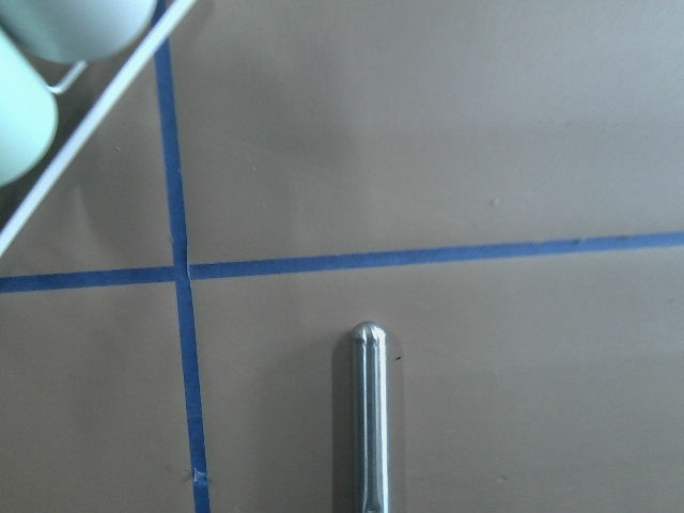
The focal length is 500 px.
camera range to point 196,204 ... 31.3 cm
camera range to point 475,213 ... 33.2 cm
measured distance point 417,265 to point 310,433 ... 13.2 cm
